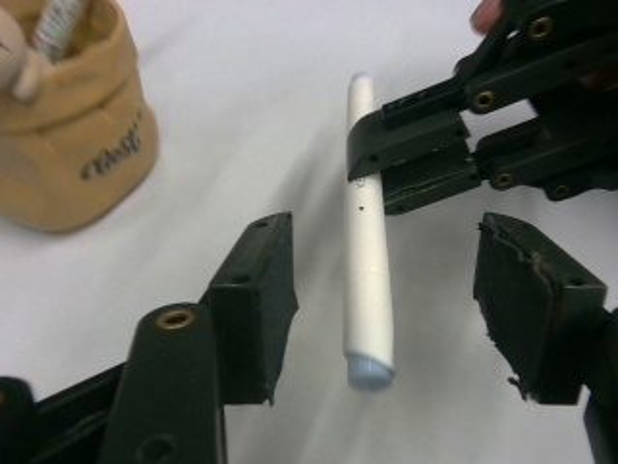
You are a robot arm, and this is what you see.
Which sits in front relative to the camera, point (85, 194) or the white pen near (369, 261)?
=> The white pen near (369, 261)
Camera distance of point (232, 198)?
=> ~22.5 cm
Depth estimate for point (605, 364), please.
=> ~6.3 cm
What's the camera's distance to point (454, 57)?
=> ~32.0 cm
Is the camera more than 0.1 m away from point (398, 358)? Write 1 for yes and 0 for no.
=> 1
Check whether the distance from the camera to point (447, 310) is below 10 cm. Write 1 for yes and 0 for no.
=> 0
